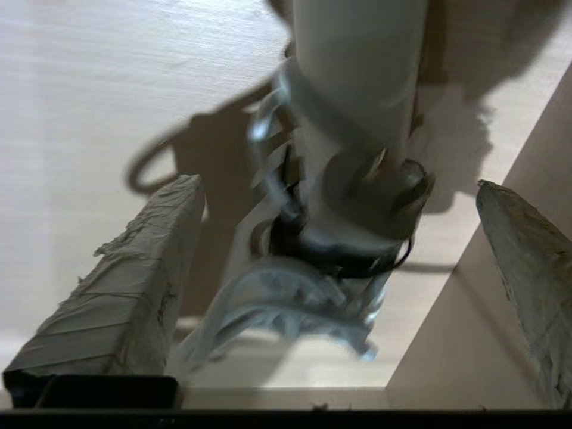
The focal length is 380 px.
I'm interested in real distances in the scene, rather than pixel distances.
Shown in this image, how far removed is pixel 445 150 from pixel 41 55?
0.575 feet

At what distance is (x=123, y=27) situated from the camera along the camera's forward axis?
14.4 cm

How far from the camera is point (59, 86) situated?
15.5 centimetres

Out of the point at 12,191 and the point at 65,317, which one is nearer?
the point at 65,317

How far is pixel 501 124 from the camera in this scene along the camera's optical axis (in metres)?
0.182

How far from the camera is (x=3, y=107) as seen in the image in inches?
6.18

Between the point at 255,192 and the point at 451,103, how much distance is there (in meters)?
0.100

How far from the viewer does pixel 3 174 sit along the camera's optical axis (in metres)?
0.172

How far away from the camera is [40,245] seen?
19.4 cm

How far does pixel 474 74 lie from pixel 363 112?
0.295 ft

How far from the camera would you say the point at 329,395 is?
11.20 inches

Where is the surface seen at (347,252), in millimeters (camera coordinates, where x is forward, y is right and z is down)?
(132, 21, 13)

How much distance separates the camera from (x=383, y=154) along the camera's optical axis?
11.6cm

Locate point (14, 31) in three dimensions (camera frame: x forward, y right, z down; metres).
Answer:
(0.144, -0.097, -0.066)

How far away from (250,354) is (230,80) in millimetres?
180

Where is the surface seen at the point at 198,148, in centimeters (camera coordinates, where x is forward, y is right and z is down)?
(17.3, -3.8, -2.9)

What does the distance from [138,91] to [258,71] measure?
1.89 inches

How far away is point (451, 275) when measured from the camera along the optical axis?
0.235 metres

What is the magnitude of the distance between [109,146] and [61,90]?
27 millimetres

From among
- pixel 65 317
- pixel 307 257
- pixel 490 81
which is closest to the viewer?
pixel 65 317

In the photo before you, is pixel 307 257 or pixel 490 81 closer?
pixel 307 257

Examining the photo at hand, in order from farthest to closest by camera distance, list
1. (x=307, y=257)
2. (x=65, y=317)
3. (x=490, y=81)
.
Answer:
(x=490, y=81), (x=307, y=257), (x=65, y=317)
